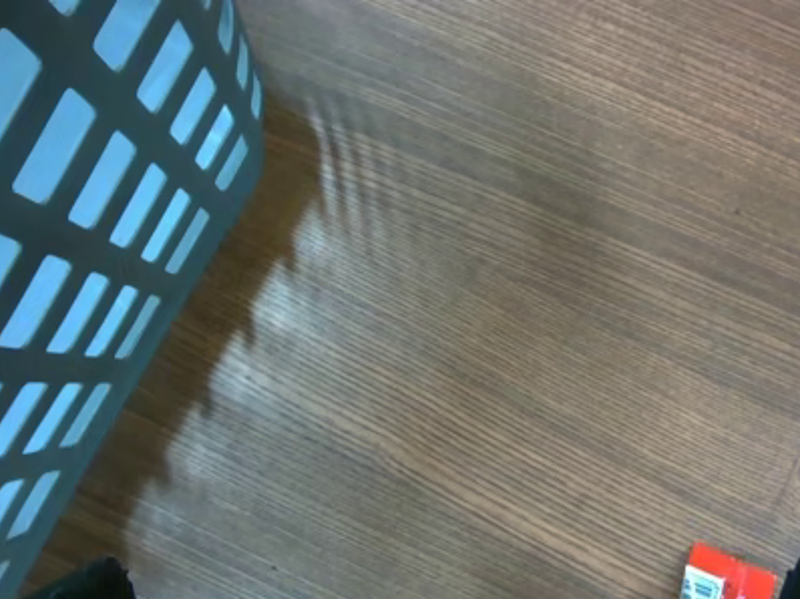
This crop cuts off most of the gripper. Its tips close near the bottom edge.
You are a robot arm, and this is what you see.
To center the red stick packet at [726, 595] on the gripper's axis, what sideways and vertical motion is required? Shift it 11.0 cm to the right and 13.3 cm down.
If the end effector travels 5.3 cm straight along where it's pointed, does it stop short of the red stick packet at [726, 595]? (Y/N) Y.
